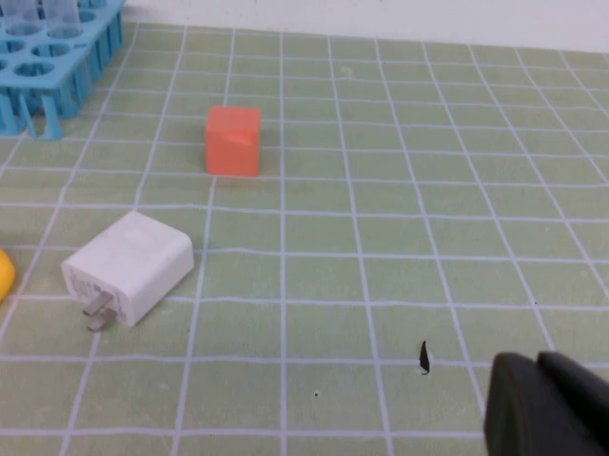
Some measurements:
If your eyes travel up the frame, which of the white charger at (x=131, y=265) or the test tube at (x=62, y=16) is the final one they meet? the test tube
Does the test tube at (x=62, y=16) miss out on being the more distant of it and the white charger at (x=131, y=265) from the lens? no
Moving at the same steady speed straight from the camera, which could the gripper reach first, the test tube at (x=62, y=16) or the white charger at (x=131, y=265)? the white charger
